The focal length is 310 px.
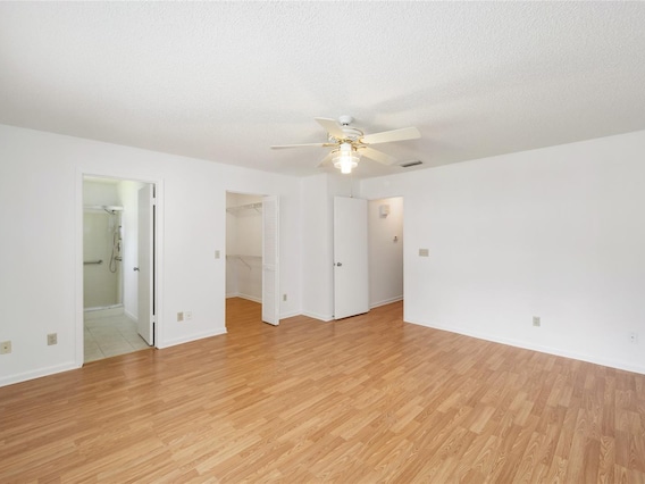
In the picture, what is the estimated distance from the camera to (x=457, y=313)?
4356mm

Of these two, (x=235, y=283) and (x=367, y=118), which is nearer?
(x=367, y=118)

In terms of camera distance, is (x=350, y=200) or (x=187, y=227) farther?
(x=350, y=200)

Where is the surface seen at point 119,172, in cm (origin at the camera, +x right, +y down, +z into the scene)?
(-229, -79, 356)

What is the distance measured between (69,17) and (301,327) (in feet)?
13.2

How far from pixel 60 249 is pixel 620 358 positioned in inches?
231

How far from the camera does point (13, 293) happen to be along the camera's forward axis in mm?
2998

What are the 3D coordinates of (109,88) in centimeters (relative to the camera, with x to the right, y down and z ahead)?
(-147, -107, 218)

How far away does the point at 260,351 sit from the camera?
12.2 feet

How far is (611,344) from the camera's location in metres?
3.13

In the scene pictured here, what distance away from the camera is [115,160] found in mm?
3535

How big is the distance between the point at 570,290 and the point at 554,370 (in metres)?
0.94

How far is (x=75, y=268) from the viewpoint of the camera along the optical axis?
3.31 m

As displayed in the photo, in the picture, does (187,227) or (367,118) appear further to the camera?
(187,227)

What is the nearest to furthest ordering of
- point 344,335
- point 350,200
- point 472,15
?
point 472,15, point 344,335, point 350,200

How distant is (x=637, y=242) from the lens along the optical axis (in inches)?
118

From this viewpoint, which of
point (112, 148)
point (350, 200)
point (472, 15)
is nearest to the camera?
point (472, 15)

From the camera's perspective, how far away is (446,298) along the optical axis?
4461 mm

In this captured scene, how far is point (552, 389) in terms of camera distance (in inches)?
107

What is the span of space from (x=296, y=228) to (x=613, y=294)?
426 cm

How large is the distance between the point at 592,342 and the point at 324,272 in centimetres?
349

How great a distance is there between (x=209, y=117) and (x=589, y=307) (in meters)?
4.31

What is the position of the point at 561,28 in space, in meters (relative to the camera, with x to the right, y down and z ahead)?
(1.20, -1.07, 1.50)
